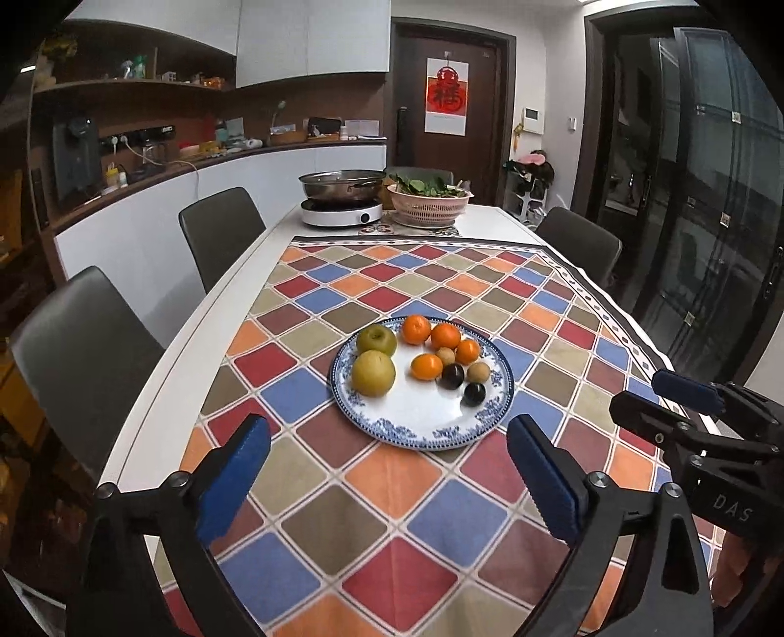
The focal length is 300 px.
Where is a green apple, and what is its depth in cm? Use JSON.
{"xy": [377, 337], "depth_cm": 35.6}
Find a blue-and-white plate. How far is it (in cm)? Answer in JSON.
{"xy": [420, 414], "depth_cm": 31.5}
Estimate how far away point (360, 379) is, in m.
0.313
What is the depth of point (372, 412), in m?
0.308
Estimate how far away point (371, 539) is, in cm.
20.8
